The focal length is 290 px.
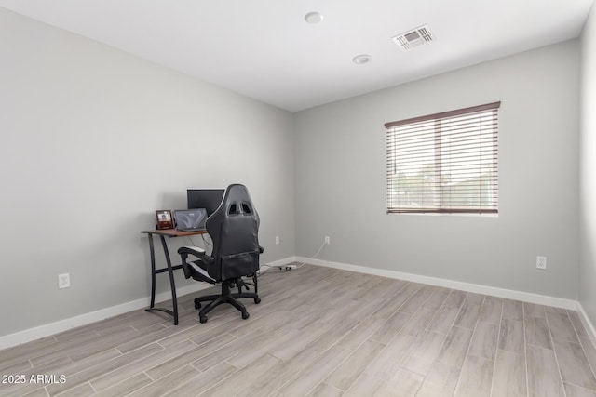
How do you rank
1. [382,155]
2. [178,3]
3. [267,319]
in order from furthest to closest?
[382,155] > [267,319] > [178,3]

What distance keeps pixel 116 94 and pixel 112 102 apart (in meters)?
0.10

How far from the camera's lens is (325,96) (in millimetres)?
4094

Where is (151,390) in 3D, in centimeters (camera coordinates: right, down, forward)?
(-82, 108, 161)

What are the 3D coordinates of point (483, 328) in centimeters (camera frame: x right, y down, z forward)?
(151, 106, 233)

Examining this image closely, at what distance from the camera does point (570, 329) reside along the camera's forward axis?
2.28m

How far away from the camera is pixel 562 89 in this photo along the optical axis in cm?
269

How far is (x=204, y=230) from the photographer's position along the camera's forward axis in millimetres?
2775

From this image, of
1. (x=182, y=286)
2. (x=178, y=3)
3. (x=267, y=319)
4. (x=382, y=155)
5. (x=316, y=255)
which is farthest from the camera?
(x=316, y=255)

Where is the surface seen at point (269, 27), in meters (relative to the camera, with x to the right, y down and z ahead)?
(-0.24, -1.45, 2.42)

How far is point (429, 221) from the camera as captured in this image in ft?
11.4

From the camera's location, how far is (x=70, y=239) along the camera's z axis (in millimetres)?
2457

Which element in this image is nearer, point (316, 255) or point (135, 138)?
point (135, 138)

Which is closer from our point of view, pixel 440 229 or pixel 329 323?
pixel 329 323

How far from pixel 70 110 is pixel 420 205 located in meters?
3.77

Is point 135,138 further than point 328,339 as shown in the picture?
Yes

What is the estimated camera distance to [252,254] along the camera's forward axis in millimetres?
2684

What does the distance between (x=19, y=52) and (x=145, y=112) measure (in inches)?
38.6

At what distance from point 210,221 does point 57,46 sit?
196 cm

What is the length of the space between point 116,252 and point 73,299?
50cm

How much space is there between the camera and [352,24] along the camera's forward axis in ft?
7.88

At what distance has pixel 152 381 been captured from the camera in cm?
169

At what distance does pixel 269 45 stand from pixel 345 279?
9.44 feet
